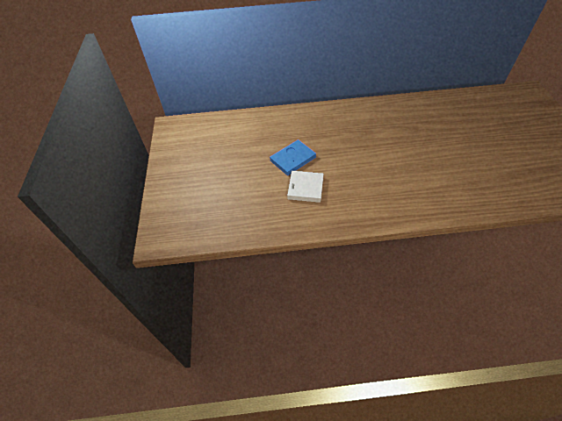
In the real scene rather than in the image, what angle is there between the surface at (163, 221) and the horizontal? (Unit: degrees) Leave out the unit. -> 0
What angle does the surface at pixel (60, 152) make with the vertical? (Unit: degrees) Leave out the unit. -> 0
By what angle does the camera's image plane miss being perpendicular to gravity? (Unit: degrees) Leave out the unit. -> 37
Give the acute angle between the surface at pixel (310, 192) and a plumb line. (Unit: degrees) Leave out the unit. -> 89
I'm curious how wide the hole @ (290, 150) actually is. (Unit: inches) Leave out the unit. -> 1
